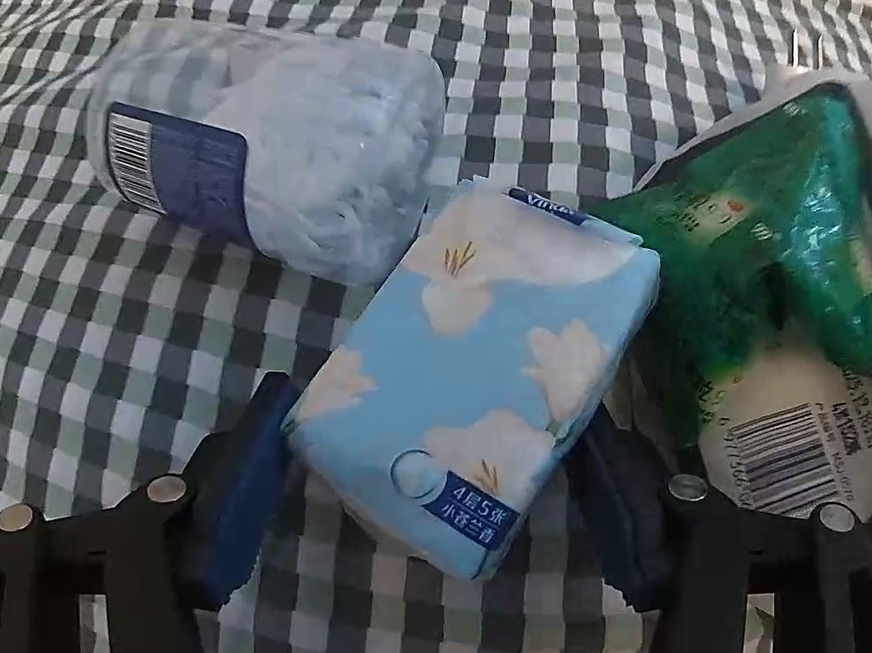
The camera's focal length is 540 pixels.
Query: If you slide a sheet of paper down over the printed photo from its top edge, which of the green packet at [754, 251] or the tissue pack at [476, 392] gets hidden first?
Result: The green packet.
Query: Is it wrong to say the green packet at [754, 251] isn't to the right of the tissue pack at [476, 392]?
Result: Yes.
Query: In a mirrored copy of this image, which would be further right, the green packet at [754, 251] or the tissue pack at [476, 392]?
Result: The tissue pack.
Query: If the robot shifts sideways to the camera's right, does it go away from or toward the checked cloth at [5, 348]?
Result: Away from.
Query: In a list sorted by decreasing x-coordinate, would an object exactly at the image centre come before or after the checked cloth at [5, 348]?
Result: Before.
